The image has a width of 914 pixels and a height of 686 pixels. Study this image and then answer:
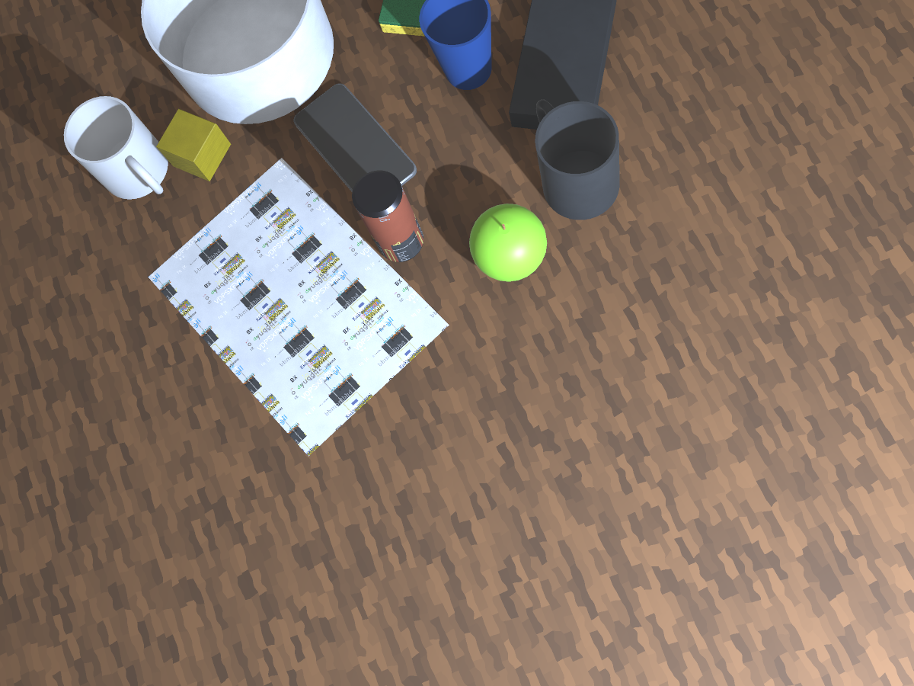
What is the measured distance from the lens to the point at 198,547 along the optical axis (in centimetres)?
120.1

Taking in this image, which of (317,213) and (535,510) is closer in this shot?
(535,510)

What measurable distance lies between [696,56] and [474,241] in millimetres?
352

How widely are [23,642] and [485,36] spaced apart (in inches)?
32.36

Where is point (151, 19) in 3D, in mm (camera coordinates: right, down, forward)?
(-355, -376, 1299)

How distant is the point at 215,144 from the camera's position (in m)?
1.308

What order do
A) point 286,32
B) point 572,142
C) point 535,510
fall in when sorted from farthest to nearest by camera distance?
point 286,32
point 572,142
point 535,510

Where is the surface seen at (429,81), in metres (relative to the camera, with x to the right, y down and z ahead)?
(-0.033, -0.311, 1.328)

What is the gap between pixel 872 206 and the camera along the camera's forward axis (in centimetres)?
120.4

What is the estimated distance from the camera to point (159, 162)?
4.341 feet

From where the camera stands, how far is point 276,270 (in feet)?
4.213

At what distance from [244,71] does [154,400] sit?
1.248 feet

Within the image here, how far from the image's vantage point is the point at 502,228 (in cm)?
117.5

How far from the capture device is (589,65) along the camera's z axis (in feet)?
4.145

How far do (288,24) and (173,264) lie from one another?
0.332 meters

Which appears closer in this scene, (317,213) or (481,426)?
(481,426)

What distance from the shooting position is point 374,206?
1.141 meters
